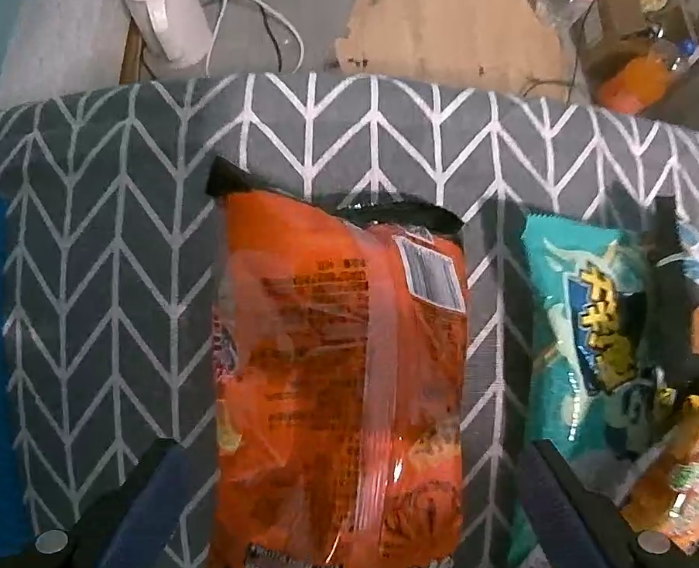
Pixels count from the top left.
Query: is there an orange noodle multipack here
Return a boolean.
Result: true
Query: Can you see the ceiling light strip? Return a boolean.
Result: false
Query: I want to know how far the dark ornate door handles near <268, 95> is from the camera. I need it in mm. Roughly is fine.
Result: The camera can't see the dark ornate door handles from here.
